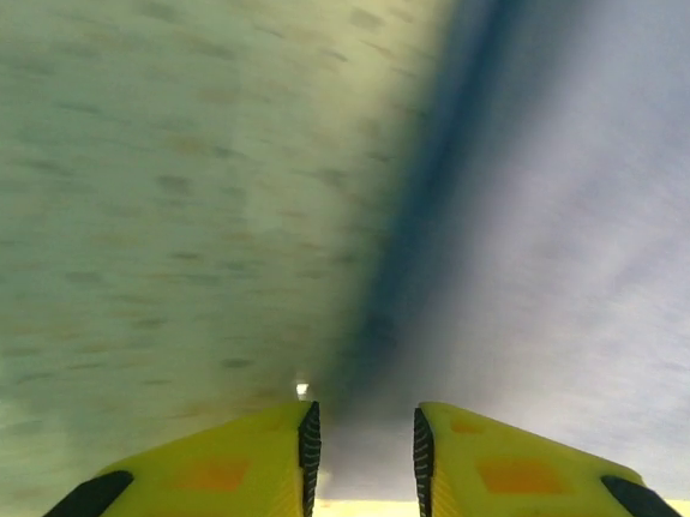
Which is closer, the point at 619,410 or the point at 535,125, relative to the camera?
the point at 535,125

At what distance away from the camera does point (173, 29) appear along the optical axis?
7.2cm

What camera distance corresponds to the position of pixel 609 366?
13.5 centimetres

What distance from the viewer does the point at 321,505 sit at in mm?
108

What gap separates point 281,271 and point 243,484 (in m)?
0.039

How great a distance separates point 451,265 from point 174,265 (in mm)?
58

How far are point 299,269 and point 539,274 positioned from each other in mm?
62

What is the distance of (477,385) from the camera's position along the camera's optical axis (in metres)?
0.117

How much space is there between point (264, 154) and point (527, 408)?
9.8cm

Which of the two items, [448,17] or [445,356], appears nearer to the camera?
[448,17]

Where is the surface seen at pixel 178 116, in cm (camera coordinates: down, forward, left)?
(-2.3, 7.5, 2.7)

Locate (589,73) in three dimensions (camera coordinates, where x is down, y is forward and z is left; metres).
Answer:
(-0.042, 0.104, -0.056)

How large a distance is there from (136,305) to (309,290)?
0.031 m

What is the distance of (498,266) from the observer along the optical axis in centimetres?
10.9

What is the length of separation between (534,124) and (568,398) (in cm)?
8.0

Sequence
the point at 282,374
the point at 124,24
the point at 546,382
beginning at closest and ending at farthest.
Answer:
1. the point at 124,24
2. the point at 282,374
3. the point at 546,382

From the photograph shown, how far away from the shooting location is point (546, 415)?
0.130 metres

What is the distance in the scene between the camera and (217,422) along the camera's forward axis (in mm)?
93

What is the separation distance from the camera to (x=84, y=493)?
2.33 inches

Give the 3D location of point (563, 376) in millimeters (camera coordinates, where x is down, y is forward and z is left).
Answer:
(33, 128, -61)

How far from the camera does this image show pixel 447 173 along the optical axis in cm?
9.7

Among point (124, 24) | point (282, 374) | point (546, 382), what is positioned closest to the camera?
point (124, 24)

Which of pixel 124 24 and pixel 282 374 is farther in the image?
pixel 282 374
